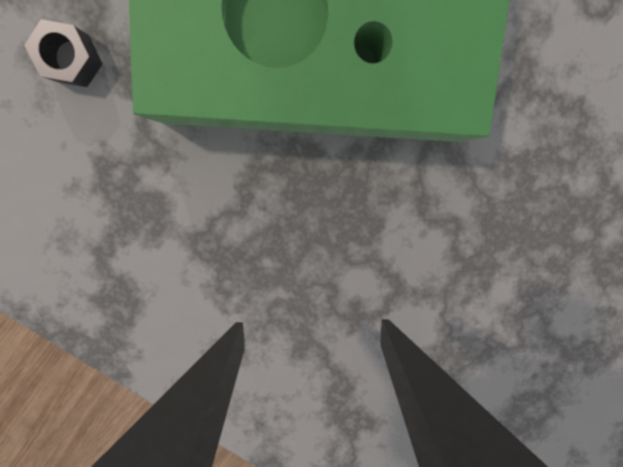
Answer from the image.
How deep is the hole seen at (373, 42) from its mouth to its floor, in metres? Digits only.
0.03
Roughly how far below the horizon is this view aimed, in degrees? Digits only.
78
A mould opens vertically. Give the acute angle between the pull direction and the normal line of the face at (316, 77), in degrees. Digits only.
0
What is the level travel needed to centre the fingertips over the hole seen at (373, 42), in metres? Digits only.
0.12
